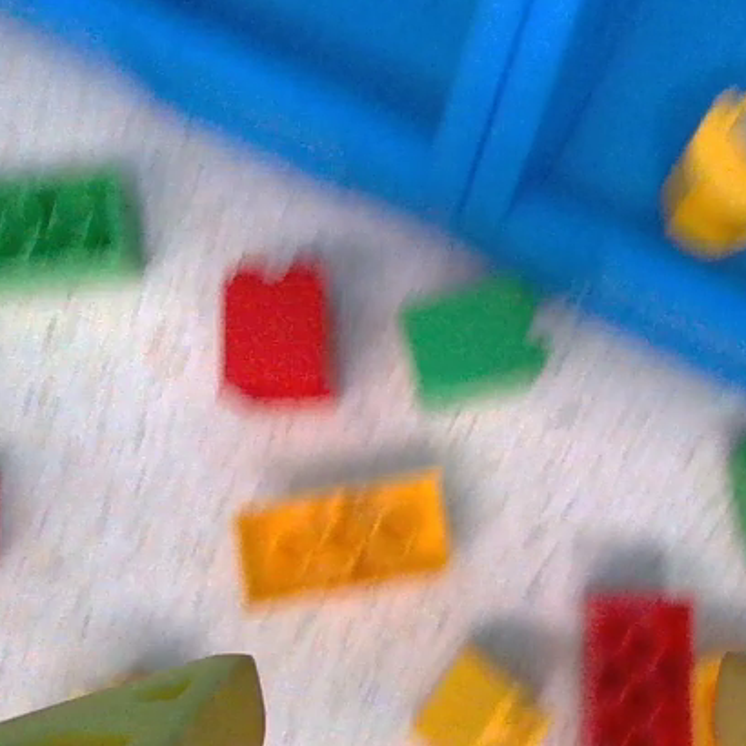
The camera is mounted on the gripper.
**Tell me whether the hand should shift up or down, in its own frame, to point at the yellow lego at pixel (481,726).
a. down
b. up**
a

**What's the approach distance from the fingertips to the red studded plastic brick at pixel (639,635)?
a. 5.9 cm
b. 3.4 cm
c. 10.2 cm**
c

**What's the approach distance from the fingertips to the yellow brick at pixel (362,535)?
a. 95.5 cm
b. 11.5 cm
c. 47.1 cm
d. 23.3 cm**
b

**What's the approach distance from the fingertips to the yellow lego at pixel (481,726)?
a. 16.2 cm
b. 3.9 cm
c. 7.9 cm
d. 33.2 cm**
c

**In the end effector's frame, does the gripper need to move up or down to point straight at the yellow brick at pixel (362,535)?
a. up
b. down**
b

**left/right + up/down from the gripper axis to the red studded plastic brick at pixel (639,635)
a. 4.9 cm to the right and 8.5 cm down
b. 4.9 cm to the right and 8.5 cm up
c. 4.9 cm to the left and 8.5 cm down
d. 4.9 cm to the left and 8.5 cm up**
a

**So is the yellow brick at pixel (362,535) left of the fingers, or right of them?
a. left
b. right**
a

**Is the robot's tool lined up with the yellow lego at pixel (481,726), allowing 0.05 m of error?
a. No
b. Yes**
a

